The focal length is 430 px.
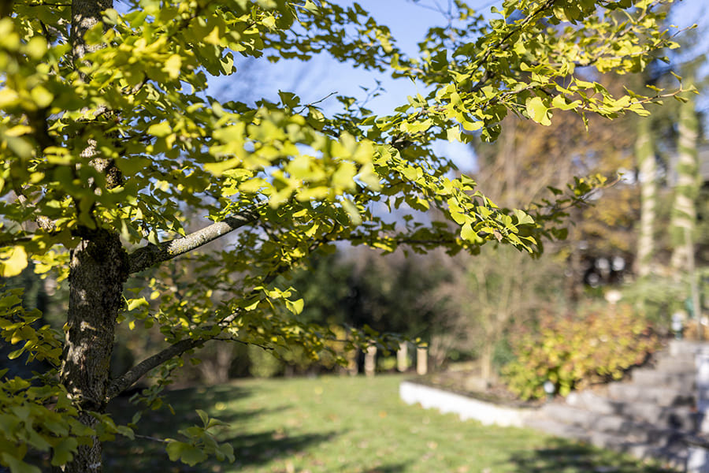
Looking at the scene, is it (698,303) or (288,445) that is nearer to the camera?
(288,445)

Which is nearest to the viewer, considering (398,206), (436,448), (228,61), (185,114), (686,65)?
(185,114)

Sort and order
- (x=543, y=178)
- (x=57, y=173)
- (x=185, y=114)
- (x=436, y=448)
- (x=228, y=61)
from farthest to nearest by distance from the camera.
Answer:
(x=543, y=178)
(x=436, y=448)
(x=228, y=61)
(x=185, y=114)
(x=57, y=173)

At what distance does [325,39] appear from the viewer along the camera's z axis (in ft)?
7.64

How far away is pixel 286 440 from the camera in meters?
5.61

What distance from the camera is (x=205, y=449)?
4.70ft

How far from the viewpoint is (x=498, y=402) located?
7.14m

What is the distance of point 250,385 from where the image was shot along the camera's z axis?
10.7 m

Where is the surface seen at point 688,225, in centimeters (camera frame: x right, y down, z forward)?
(1015, -32, 1318)

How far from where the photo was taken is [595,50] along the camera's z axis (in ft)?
7.27

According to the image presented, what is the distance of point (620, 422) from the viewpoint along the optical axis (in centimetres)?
560

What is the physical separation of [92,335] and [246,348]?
36.3 ft

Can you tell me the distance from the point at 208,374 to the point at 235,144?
1189 cm

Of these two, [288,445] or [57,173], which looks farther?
[288,445]

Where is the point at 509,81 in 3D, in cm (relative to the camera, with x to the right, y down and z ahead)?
(51, -51, 142)

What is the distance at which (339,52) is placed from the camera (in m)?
2.42

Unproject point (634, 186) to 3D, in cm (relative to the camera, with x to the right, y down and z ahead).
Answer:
(1076, -192, 1669)

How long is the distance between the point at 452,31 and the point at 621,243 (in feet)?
54.2

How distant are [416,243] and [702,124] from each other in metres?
18.9

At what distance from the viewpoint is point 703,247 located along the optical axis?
53.4 feet

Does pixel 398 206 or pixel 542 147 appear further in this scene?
pixel 542 147

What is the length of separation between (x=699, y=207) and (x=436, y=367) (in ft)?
33.8

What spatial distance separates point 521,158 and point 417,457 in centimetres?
938
